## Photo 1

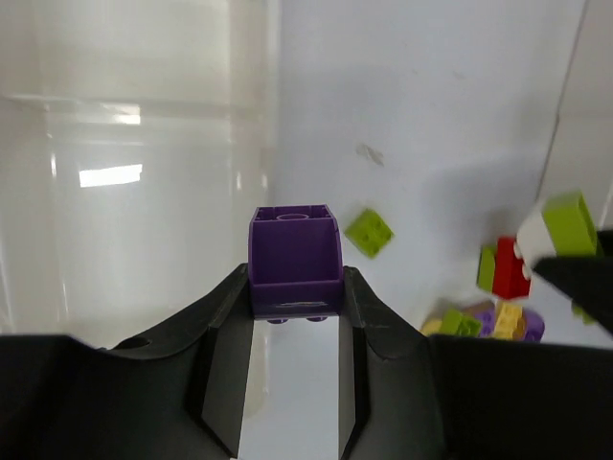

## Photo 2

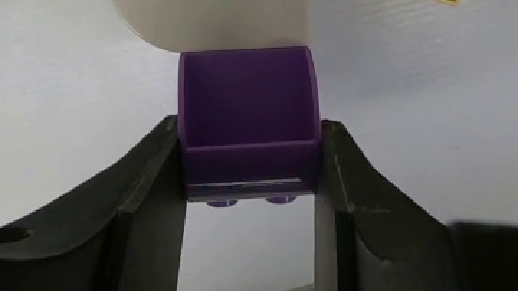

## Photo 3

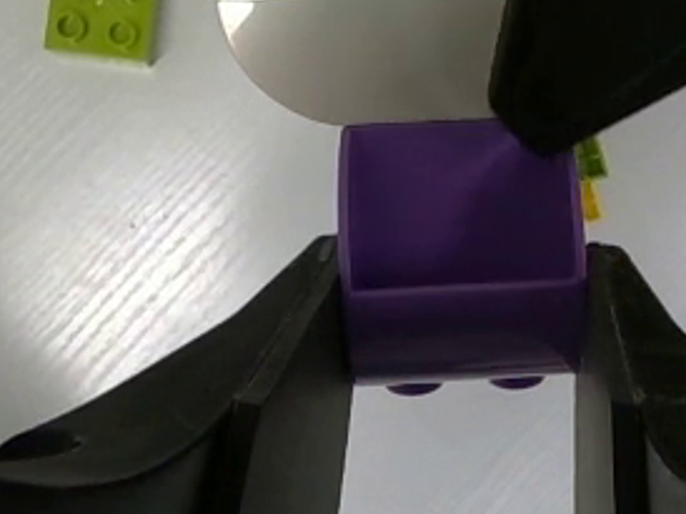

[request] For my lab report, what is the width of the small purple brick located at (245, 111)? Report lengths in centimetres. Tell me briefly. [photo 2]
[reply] Looks like 3.4cm.
